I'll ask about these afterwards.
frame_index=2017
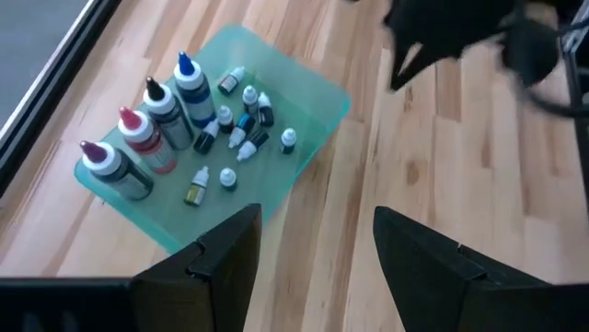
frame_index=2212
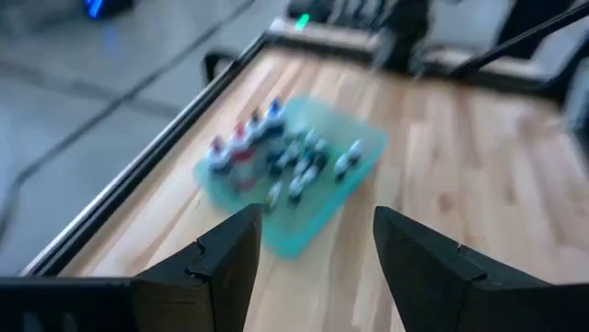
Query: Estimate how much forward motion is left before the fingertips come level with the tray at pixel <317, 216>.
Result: Approx. 29.8 centimeters.
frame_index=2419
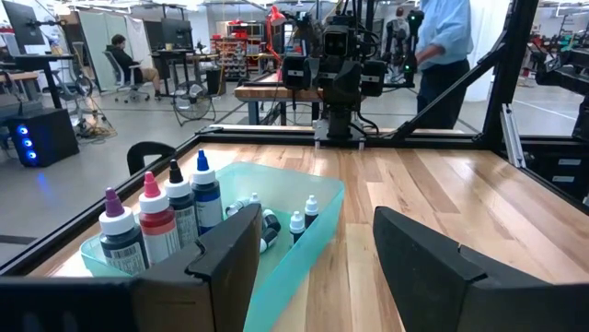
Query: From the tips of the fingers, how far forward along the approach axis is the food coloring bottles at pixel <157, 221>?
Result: Approx. 16.7 centimeters.
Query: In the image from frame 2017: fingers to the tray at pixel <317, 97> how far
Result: Approx. 30.9 centimeters.
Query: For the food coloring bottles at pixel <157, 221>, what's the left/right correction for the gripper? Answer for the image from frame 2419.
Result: Left 15.1 centimeters.
